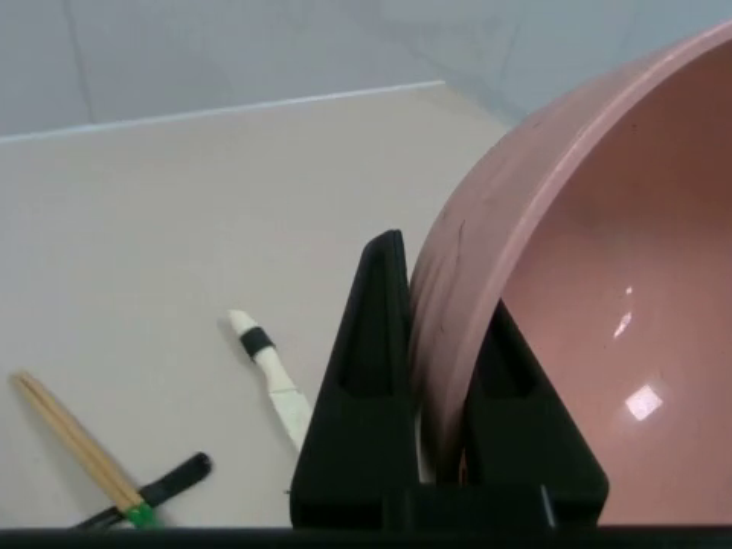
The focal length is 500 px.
The spot at (339,276) has a depth from the camera of 52.7 centimetres.
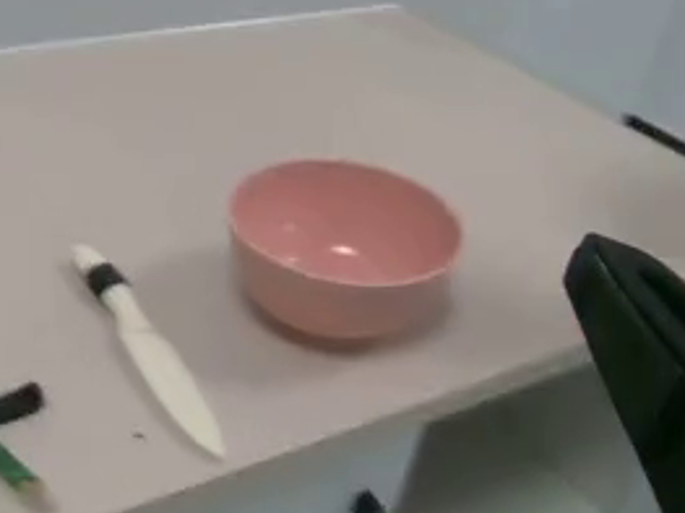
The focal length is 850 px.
The bowl at pixel (345,248) has a depth from the camera of 60.1 centimetres.
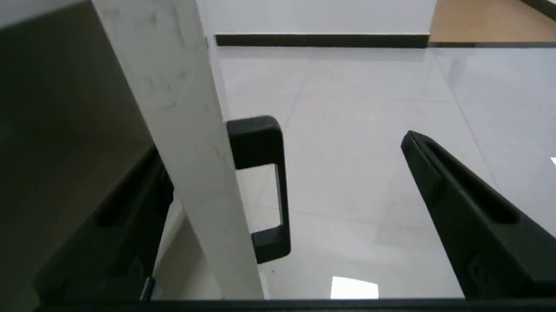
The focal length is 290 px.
The spot at (517,254) has a depth from the camera of 6.9 centimetres.
